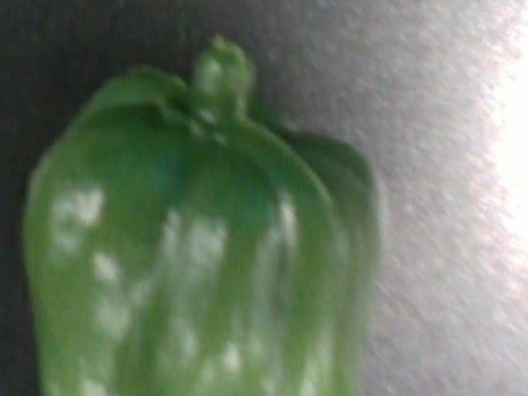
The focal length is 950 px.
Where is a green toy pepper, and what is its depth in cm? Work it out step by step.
Location: (200, 264)
Opposite edges: (22, 244), (379, 244)
Apparent size = 379 - 22 = 357 px
Real size ≈ 4.5 cm
Depth = focal length × real size / apparent size = 950 × 4.5 / 357 = 12.0 cm
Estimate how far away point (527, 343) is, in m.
0.15
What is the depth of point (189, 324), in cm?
11.2
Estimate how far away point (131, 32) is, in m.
0.15
